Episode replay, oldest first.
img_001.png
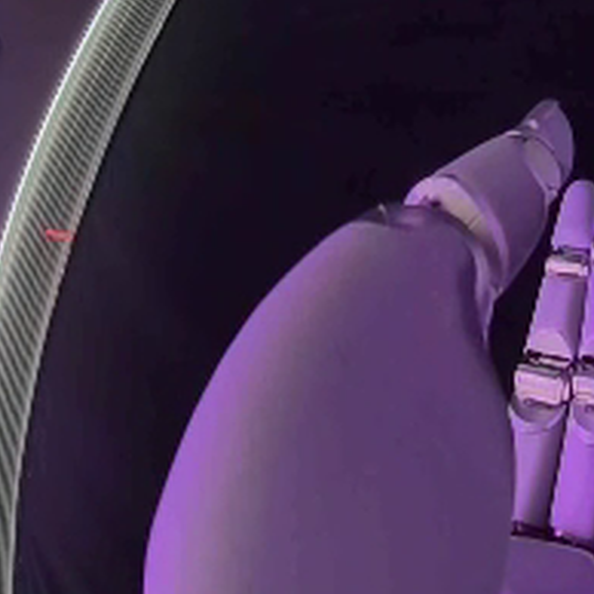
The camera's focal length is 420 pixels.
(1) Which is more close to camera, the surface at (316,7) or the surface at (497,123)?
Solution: The surface at (497,123).
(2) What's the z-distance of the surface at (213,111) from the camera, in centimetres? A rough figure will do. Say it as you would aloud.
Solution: One hundred nine centimetres.
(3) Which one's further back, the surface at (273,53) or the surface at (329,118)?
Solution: The surface at (273,53).
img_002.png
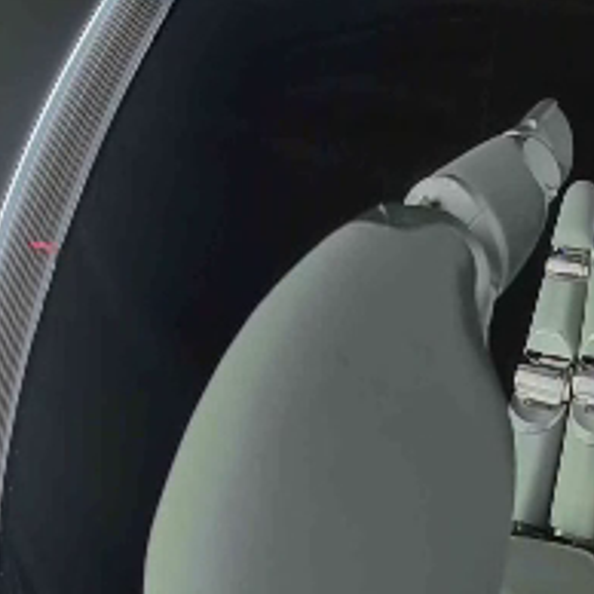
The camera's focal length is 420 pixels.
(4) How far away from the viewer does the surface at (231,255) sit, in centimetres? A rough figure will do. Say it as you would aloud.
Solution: Eighty-seven centimetres.
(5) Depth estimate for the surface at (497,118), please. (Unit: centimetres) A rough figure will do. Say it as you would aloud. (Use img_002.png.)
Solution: Sixty centimetres.
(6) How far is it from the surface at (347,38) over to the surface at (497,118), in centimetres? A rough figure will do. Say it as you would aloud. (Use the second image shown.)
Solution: Forty-two centimetres.
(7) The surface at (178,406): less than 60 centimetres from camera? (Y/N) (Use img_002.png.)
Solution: N.
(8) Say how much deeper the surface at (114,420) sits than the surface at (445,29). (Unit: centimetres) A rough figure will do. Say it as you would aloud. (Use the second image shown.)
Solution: Twenty-seven centimetres.
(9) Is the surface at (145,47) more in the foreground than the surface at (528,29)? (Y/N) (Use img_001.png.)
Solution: N.
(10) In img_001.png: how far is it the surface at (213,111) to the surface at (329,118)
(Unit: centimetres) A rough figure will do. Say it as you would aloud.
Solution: Forty-two centimetres.
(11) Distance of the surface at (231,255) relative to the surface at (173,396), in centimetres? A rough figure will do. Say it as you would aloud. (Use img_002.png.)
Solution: Twenty-six centimetres.
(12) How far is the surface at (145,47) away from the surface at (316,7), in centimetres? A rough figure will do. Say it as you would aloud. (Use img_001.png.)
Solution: Ninety-five centimetres.
